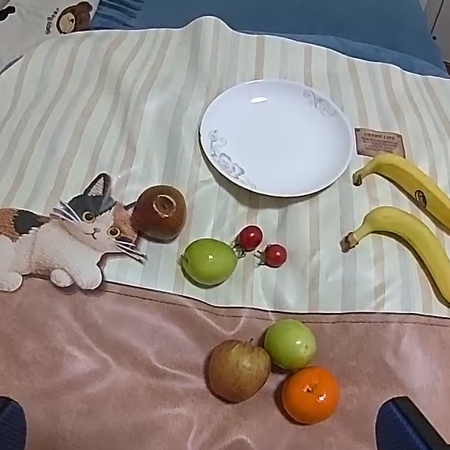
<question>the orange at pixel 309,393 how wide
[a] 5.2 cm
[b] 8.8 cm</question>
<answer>a</answer>
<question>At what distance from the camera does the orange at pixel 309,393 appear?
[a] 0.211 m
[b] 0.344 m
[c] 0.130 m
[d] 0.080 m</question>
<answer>b</answer>
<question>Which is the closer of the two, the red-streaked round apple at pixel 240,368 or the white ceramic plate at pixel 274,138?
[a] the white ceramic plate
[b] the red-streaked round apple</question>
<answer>b</answer>
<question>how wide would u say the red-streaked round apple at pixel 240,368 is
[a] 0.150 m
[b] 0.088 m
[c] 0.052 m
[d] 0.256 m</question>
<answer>c</answer>
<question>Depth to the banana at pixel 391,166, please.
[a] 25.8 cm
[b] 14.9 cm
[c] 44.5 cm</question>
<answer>c</answer>
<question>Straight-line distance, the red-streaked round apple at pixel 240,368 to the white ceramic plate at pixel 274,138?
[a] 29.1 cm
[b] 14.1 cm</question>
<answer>a</answer>
